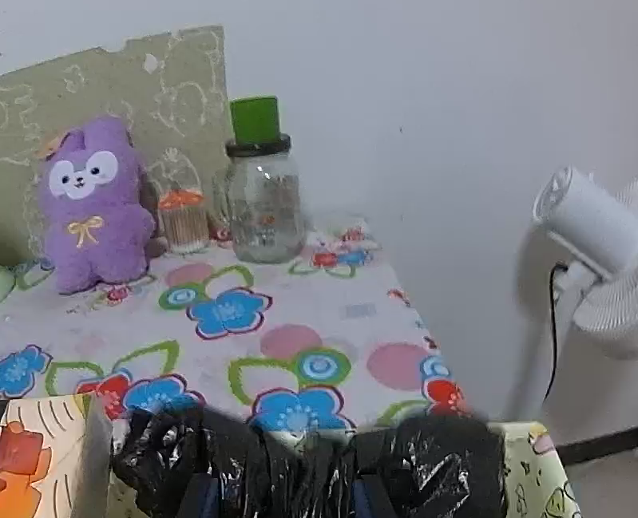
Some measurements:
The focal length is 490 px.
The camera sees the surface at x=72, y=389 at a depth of 37.7 centimetres.
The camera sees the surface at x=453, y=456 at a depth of 10.9 centimetres.
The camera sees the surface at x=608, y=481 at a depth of 104.5 centimetres.
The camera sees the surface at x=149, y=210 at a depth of 65.5 centimetres.
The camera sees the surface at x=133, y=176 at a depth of 56.9 centimetres.
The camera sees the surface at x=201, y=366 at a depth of 39.7 centimetres.
